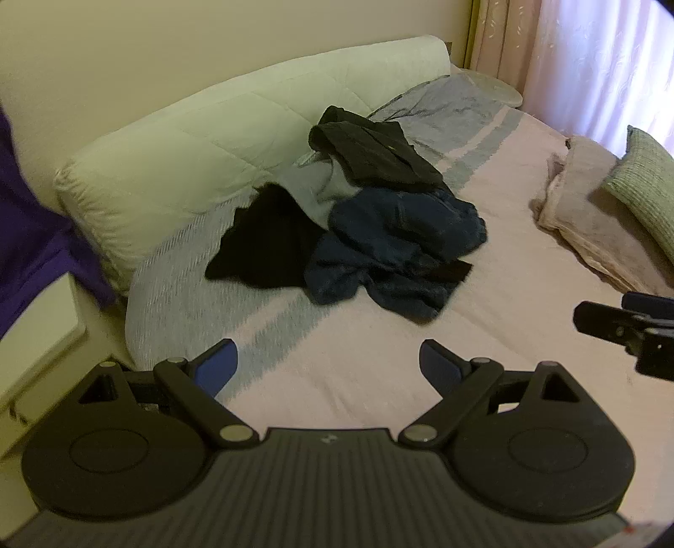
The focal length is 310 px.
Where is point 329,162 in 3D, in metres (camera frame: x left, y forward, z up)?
(0.010, 0.534, 0.205)

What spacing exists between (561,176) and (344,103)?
0.63 meters

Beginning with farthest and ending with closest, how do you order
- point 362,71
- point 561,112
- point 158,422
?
point 561,112 → point 362,71 → point 158,422

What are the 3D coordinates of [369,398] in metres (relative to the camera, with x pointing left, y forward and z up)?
(-0.051, 0.440, -0.178)

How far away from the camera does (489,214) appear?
0.66 meters

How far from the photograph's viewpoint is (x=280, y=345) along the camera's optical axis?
0.49m

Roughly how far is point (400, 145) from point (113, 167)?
1.949ft

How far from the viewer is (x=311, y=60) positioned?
723mm

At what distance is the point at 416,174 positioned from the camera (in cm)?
56.3

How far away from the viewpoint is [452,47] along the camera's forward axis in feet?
4.01

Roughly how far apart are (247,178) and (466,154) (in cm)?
60.1

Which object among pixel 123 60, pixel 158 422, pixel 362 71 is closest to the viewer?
pixel 158 422

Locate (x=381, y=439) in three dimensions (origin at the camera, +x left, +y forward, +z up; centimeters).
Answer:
(-1.0, 6.1, -3.5)

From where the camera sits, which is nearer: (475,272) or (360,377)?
(360,377)

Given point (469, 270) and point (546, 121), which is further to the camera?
point (546, 121)

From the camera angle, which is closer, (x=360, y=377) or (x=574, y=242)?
(x=360, y=377)

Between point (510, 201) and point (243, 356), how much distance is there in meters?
0.70

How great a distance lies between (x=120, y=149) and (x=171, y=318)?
36.1 cm

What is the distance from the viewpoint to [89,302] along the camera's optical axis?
0.52 metres

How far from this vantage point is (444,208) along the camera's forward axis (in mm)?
561

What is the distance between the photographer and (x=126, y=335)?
49.2 centimetres

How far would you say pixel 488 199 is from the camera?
0.69 meters

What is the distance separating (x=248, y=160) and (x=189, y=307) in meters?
0.37
